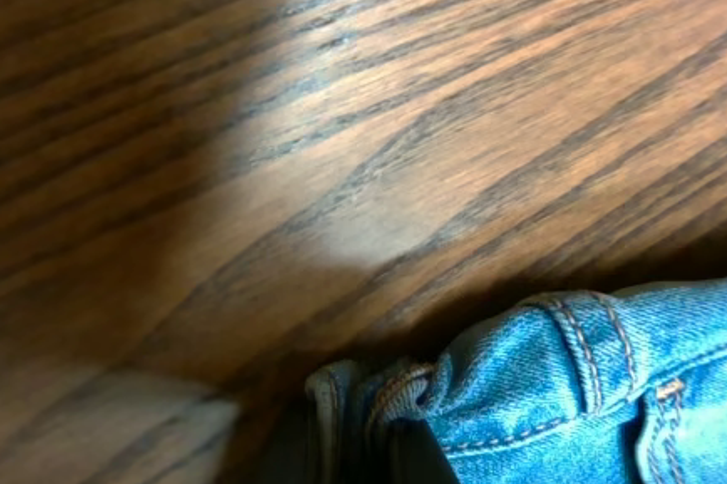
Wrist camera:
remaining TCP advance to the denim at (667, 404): 1.3 centimetres
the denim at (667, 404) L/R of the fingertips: right
